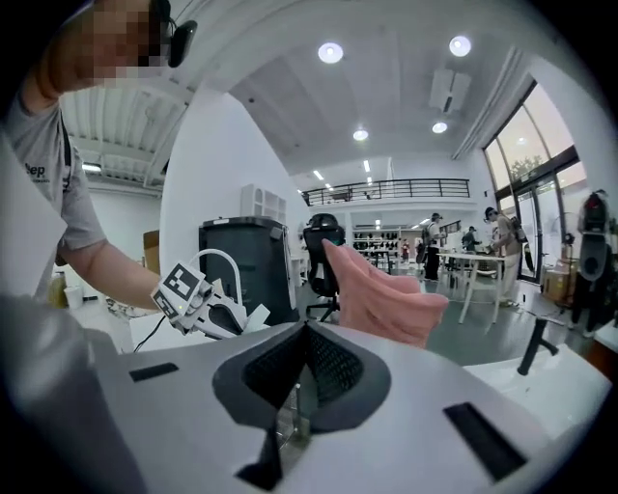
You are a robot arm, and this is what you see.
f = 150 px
As seen in the photo, which lies farther from the camera: the arched faucet located at (237, 270) or point (327, 189)? Tell me briefly.
=> Point (327, 189) is the more distant one.
What's the depth of point (294, 255) in this frame? Round it. Tell me briefly.
=> I'd say 3.6 m.
Give the depth of point (346, 165) relative to the camera. Round it. Tell me briefly.
=> I'd estimate 6.7 m.
What's farther from the viewpoint: point (186, 304) or point (218, 226)? Tell me briefly.
=> Point (218, 226) is deeper.
